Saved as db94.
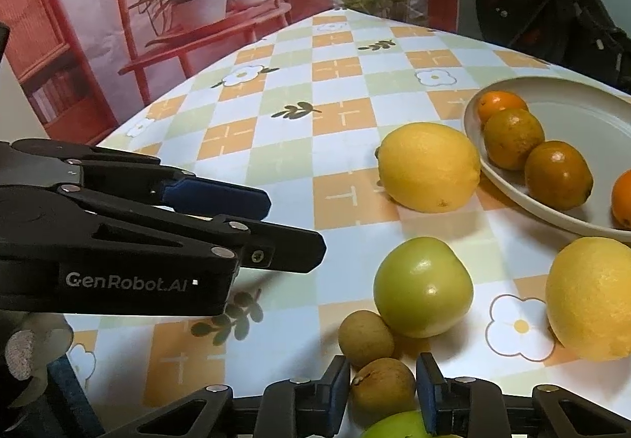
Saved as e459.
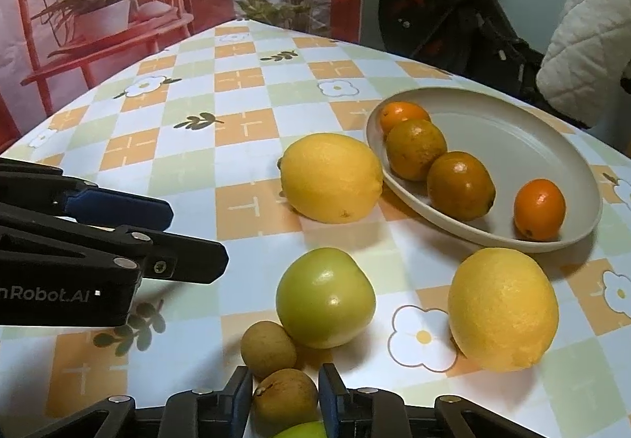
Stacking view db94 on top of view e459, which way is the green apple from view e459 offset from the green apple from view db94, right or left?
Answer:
Left
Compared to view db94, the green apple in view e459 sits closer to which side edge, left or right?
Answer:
Left
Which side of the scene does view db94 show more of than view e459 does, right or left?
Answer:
Left
